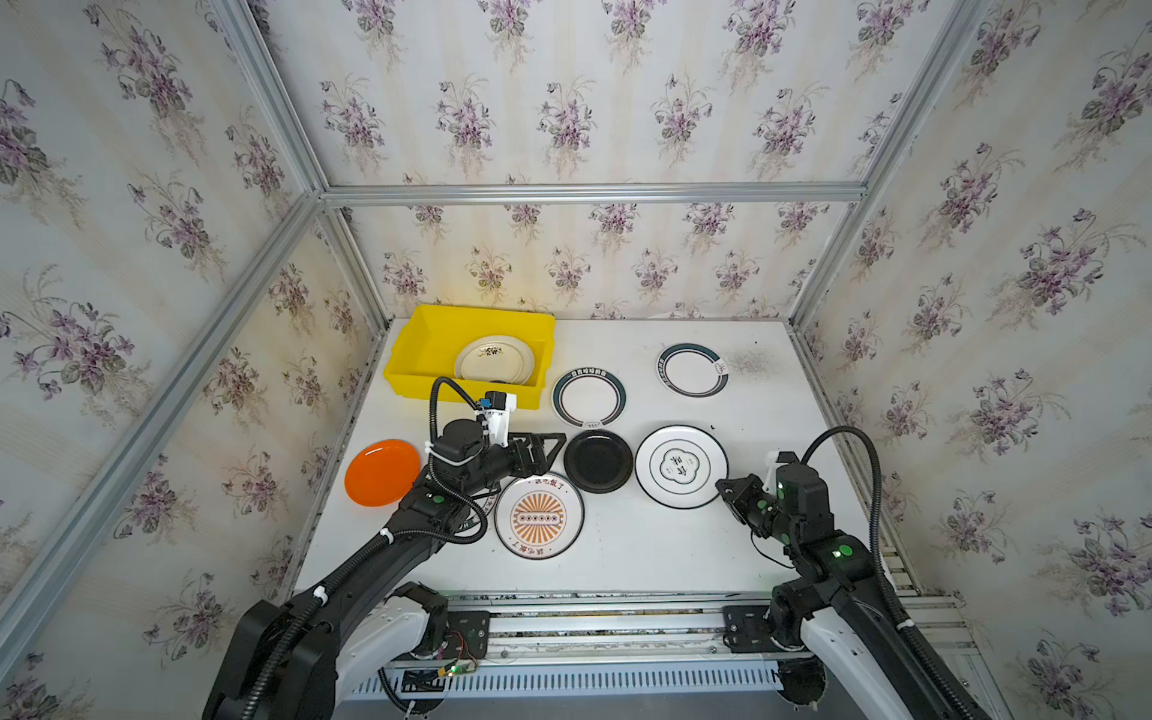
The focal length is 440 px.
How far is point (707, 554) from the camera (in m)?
0.842
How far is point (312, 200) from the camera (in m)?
0.915
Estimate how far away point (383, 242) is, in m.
1.126
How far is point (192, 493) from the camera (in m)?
0.659
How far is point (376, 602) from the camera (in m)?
0.491
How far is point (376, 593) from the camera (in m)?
0.485
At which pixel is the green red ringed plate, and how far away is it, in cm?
(585, 396), 106.9 cm
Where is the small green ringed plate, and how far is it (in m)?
(695, 370), 1.142 m
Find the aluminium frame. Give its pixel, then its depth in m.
(316, 195), 0.925 m
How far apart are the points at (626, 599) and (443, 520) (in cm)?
41.4
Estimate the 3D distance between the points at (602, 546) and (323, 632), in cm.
53.0
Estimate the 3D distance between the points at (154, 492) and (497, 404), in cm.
47.5
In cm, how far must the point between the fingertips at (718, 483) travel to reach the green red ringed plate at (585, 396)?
37.5
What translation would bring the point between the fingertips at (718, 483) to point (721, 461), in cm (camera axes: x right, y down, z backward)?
1.3, -3.7, -2.3
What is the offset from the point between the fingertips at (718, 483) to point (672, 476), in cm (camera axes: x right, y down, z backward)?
-7.9, -0.6, -3.0
